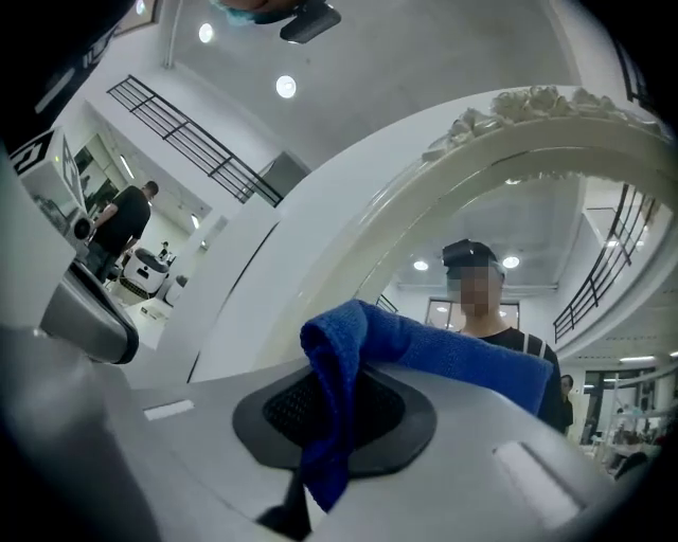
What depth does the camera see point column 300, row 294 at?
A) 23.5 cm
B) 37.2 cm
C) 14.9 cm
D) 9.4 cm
C
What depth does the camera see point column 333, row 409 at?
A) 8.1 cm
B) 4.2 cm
A
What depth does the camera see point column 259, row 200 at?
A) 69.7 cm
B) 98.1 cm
B
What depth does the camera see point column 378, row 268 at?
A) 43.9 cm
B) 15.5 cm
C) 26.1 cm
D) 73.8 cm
B
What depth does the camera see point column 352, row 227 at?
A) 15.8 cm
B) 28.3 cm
A
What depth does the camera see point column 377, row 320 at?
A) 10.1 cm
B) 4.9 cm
A
